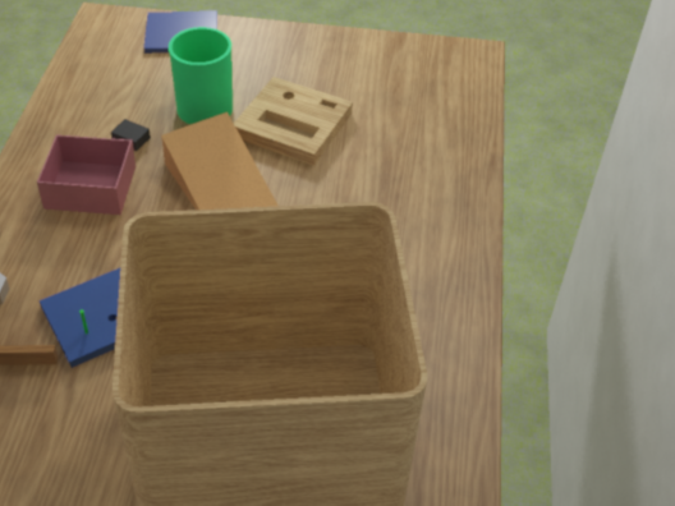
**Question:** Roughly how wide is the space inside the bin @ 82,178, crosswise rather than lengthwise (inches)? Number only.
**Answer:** 3.2

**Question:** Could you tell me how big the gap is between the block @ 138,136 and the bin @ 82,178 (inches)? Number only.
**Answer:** 1.1

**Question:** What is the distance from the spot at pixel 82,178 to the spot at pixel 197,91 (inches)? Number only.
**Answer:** 7.2

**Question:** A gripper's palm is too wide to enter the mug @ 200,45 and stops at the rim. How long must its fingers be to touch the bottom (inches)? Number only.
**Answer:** 3.8

